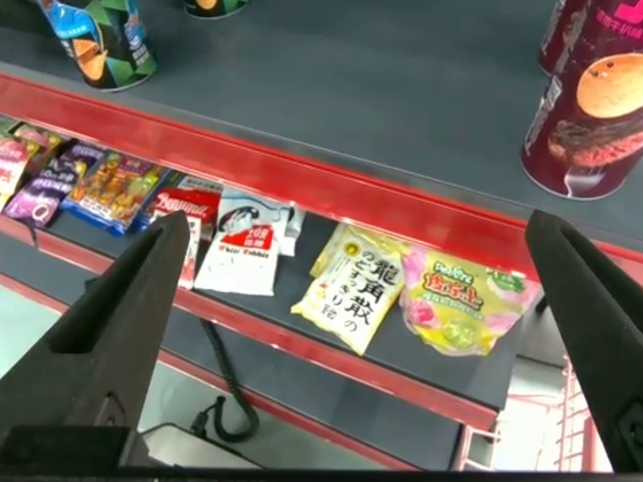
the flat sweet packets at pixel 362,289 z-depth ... 68.2 cm.
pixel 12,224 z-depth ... 84.8 cm.
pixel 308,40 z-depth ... 39.3 cm.
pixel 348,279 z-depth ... 69.2 cm.
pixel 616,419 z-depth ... 8.5 cm.
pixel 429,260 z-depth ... 55.6 cm.
